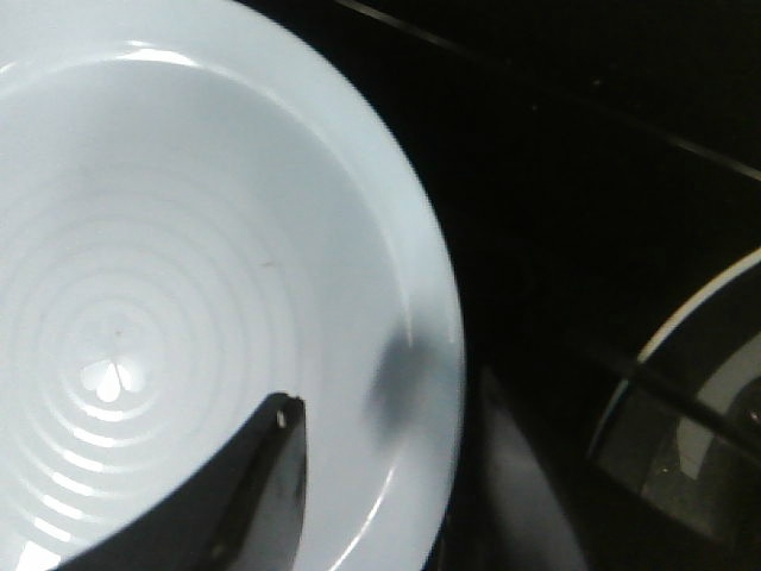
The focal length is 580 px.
(1) For a straight-on approach to the plate near (180, 238), what lateral and vertical repositioning does the gripper need first? Give it in cm. Leave out the unit. Positive means right and down.
Solution: [-5.2, -2.7]
(2) Along the direction of approach, how far does the plate near (180, 238) lie ahead of the tips? Give it in cm. Leave out the unit.
Solution: 4.1
